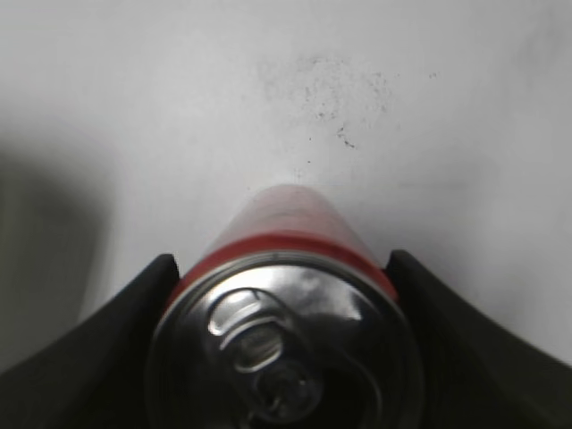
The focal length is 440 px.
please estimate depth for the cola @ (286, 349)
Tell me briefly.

Roughly 8.0 cm.

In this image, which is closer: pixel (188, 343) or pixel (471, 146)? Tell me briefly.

Pixel (188, 343), it seems.

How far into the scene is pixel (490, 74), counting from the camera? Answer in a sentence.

That's 21.1 cm.

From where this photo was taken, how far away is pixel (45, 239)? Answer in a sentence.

It's about 22.3 cm away.

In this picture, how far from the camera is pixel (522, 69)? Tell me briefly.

Around 21.1 cm.

